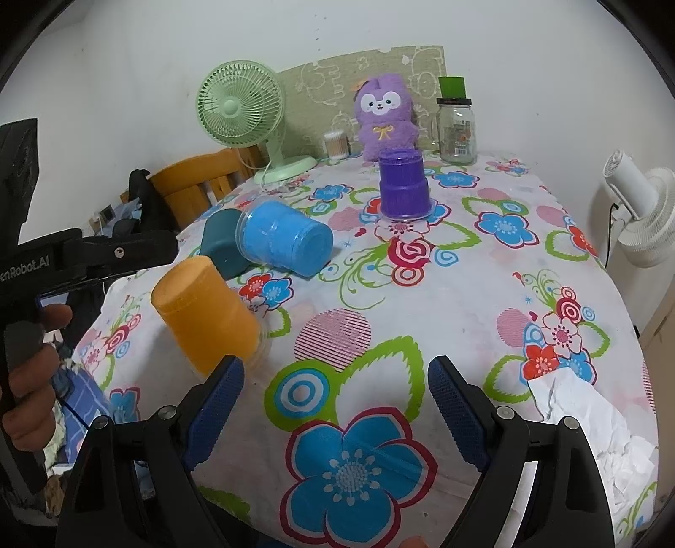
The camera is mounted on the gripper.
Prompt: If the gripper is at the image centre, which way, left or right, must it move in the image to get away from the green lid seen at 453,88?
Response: left

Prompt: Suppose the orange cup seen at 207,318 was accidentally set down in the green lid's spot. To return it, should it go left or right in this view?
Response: left

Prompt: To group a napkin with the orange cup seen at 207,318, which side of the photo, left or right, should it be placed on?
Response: left

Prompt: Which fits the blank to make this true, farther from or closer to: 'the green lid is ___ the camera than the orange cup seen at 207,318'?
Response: farther from

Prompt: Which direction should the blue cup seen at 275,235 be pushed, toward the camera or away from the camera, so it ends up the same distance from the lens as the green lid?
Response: away from the camera

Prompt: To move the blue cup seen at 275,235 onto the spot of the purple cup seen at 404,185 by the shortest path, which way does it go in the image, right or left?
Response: right

